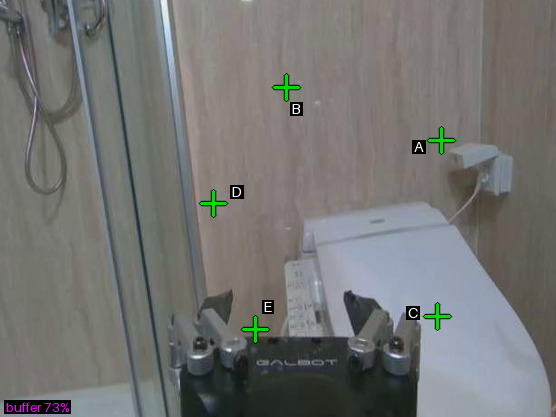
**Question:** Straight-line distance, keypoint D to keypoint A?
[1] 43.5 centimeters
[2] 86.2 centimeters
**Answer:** 2

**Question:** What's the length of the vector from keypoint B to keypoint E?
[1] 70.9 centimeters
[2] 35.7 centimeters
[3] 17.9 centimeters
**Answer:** 1

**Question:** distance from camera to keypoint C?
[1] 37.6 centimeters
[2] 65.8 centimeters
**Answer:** 2

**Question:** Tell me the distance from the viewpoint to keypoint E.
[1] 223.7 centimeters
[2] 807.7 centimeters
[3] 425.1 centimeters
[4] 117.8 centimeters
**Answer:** 4

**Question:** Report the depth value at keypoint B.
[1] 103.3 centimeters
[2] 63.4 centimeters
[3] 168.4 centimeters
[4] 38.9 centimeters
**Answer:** 1

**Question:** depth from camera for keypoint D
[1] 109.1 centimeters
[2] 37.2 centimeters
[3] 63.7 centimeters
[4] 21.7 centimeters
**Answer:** 1

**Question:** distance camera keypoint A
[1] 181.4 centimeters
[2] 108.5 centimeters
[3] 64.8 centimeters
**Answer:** 2

